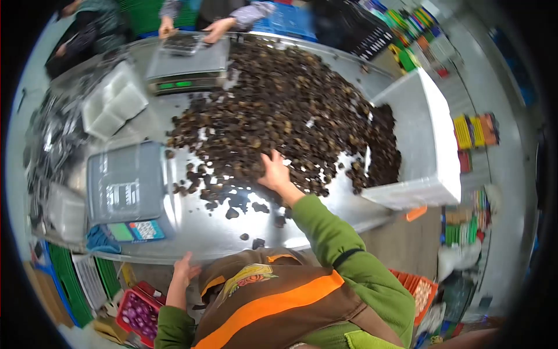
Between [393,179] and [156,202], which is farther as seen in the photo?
[393,179]

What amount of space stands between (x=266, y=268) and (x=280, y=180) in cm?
31.6

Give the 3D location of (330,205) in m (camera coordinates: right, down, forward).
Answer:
(0.221, 0.153, 0.710)

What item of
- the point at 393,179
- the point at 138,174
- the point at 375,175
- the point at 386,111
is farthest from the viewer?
the point at 386,111

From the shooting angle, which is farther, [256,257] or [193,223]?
[193,223]

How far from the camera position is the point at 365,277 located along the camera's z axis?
21.6cm

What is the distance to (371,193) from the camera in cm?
72.3

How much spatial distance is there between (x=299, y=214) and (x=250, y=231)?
23.4 cm

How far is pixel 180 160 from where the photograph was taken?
600 mm

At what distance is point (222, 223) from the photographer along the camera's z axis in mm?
590

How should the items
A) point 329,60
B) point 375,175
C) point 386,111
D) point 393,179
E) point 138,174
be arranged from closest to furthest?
point 138,174
point 393,179
point 375,175
point 386,111
point 329,60

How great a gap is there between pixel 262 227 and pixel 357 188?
0.478 m

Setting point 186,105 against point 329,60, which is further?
point 329,60

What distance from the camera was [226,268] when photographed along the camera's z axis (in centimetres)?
43.6

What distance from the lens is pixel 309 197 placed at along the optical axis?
0.477m

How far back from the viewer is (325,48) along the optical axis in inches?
37.17

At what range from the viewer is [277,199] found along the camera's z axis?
669mm

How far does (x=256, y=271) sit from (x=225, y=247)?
13.87 inches

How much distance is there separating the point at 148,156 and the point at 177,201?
0.254m

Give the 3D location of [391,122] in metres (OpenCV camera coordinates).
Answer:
(0.654, -0.265, 0.852)

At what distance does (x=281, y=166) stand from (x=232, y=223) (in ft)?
0.867

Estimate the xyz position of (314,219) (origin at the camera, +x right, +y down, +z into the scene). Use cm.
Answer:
(9.1, 12.6, 42.4)

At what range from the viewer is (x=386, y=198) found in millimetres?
698
